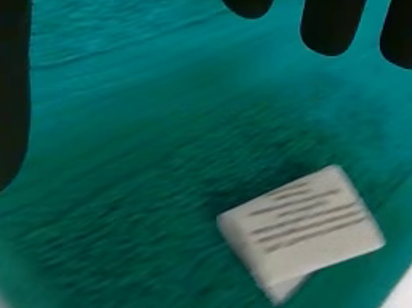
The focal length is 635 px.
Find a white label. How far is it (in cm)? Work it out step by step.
Location: (302, 226)
Edges: (277, 188), (321, 268)
Size in pixels = sqrt((321 - 277)^2 + (268 - 188)^2) = 91 px
Physical size: about 2.5 cm
Depth = focal length * physical size / size in pixels = 635 * 2.5 / 91 = 17.4 cm
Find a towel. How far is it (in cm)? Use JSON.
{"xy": [172, 162], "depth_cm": 16.2}
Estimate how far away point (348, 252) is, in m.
0.17
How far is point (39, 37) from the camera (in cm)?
16.6
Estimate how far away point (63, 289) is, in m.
0.13
